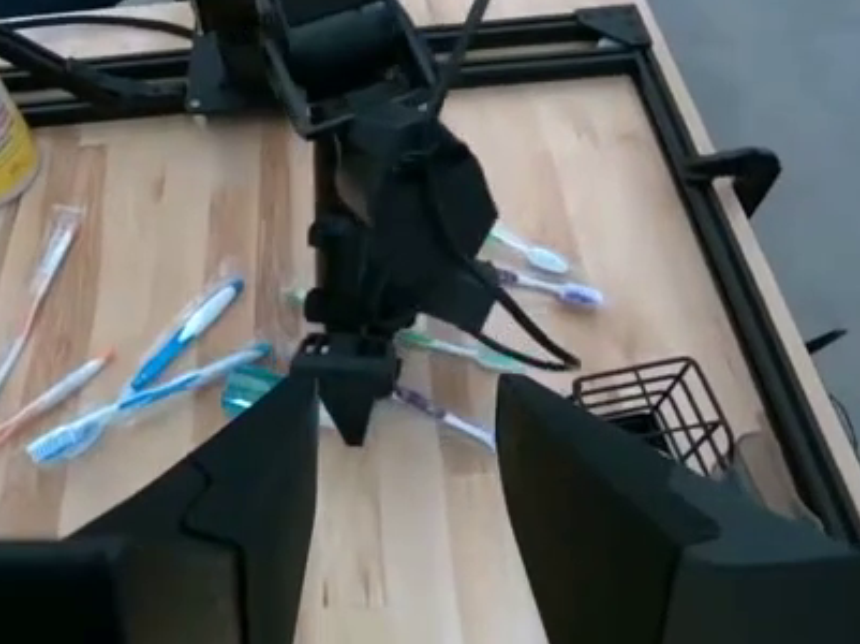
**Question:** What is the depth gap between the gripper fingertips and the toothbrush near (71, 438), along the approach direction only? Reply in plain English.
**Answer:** Roughly 32.6 cm ahead of the tips.

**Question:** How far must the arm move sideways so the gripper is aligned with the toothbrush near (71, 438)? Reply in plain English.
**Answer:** It comes to 20.3 cm left.

